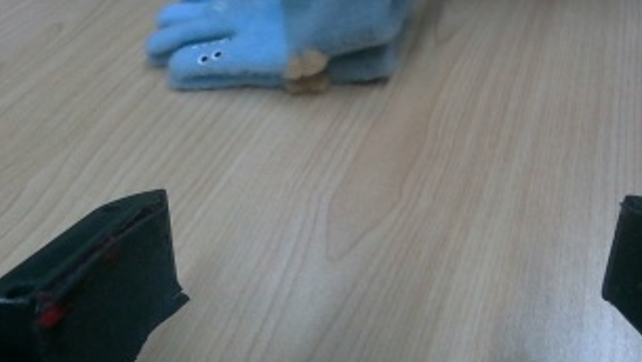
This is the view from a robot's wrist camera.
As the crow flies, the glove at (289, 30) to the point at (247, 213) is 93 millimetres.
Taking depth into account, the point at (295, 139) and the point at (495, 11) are 131 millimetres apart.
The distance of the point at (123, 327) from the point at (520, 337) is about 99 millimetres.
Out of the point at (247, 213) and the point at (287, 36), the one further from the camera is the point at (287, 36).
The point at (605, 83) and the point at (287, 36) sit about 137 millimetres from each other.
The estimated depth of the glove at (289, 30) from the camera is 209 millimetres.
